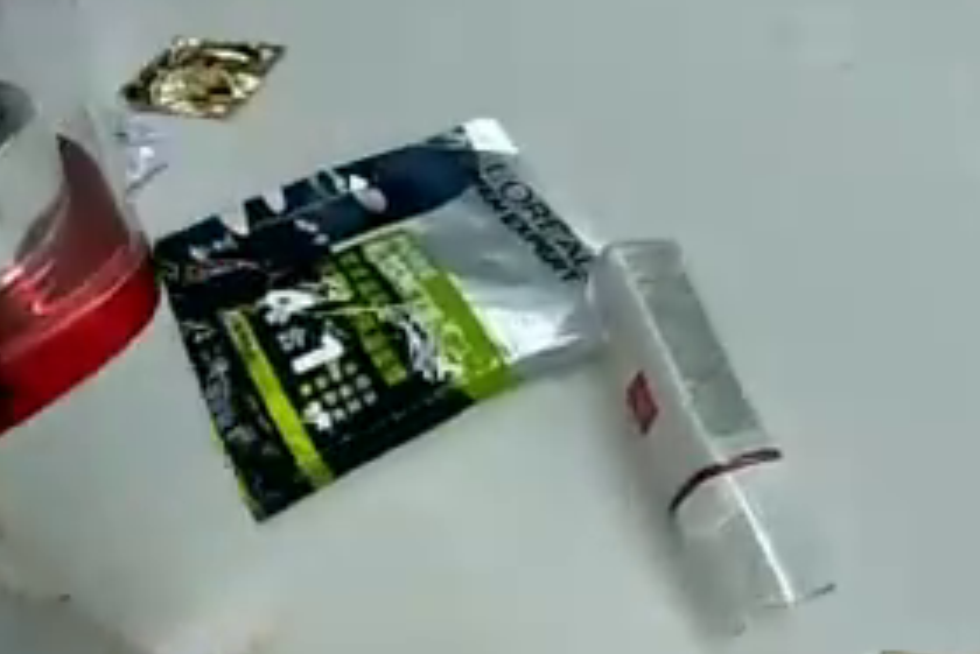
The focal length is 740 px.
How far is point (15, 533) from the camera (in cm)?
8.3
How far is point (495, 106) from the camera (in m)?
0.31
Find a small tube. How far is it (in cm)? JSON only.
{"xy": [708, 456], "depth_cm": 18.8}
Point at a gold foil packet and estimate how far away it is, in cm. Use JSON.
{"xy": [204, 78], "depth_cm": 29.7}
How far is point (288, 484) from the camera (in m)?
0.19
